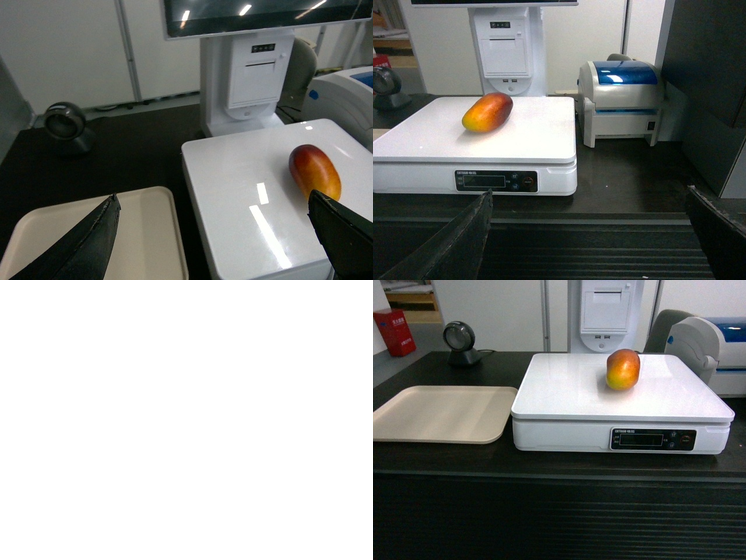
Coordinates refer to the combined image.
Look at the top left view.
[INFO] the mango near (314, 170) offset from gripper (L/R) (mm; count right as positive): 177
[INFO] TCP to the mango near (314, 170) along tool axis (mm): 207
